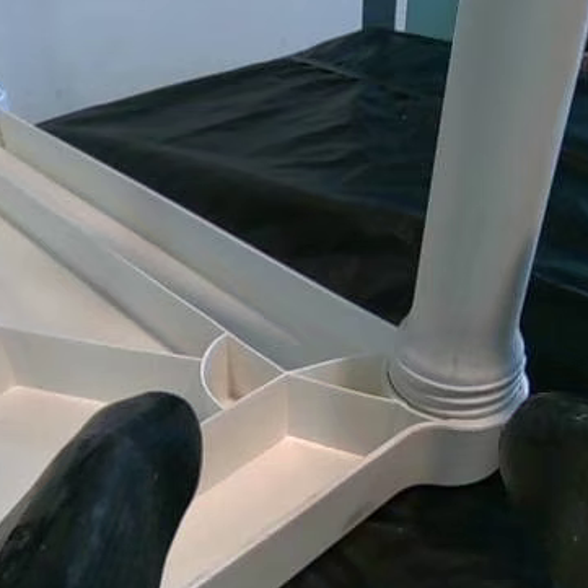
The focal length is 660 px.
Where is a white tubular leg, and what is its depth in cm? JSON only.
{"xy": [458, 364], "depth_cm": 23.1}
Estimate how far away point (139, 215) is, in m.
0.363
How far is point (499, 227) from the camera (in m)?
0.208
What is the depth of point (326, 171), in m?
0.469
